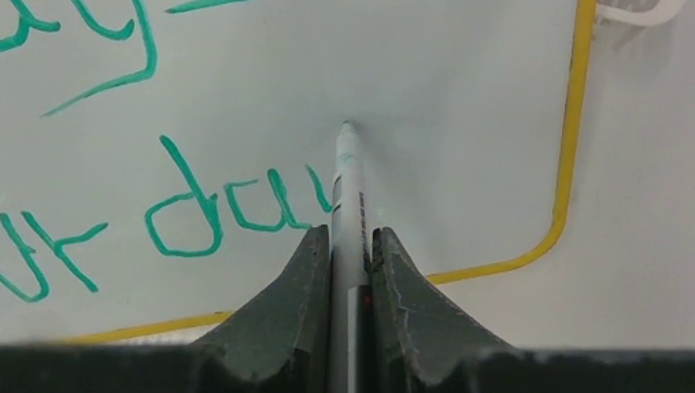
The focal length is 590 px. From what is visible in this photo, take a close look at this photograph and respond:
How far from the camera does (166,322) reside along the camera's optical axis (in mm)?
264

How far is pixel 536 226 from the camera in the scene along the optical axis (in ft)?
0.817

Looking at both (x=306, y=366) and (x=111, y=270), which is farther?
(x=111, y=270)

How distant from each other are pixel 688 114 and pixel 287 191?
230 mm

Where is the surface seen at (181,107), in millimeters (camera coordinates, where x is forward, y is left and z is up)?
(195, 54, 29)

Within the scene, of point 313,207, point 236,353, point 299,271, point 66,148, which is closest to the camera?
point 236,353

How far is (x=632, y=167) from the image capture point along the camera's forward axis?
307mm

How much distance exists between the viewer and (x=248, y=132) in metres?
0.204

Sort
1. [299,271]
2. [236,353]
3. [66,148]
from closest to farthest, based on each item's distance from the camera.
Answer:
1. [236,353]
2. [299,271]
3. [66,148]

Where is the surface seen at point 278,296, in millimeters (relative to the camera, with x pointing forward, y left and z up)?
(98, 11, -16)

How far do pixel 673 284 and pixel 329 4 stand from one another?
0.230 metres

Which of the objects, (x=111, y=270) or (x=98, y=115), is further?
(x=111, y=270)

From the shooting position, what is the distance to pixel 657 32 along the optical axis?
0.323m

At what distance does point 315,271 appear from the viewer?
110 millimetres

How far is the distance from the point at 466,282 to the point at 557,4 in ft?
0.500

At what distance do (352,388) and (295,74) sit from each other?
121mm

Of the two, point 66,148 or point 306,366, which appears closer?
point 306,366

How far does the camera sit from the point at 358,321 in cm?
10.7

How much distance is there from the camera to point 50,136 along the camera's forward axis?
0.197m

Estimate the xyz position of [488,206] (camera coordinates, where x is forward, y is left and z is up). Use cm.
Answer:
(23.8, -5.7, -0.4)

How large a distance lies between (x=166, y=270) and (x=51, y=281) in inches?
1.80

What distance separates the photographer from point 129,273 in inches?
9.55
